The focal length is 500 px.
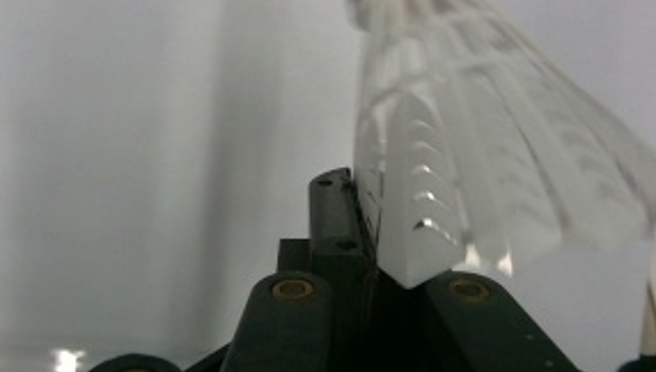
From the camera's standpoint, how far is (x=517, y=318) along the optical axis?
0.071 metres

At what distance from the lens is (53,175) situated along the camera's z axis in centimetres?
20.3

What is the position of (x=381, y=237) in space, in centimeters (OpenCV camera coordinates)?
(0.9, 0.9, 8.5)

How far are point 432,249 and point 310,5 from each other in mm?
159

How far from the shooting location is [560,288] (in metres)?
0.231

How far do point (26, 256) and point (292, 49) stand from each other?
0.142 meters

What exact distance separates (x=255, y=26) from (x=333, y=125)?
53 mm

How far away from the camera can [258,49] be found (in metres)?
0.210

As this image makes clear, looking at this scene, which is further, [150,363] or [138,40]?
[138,40]

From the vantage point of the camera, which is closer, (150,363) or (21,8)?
(150,363)

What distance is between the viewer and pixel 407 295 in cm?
8.3

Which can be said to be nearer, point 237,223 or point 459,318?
point 459,318

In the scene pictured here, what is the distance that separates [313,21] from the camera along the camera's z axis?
21.3 cm

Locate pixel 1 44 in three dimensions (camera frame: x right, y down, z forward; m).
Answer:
(-0.135, -0.058, 0.199)

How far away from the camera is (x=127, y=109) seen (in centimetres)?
20.5

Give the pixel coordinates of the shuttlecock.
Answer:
(471, 138)

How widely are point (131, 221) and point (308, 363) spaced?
0.553 feet

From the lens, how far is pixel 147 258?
209 millimetres
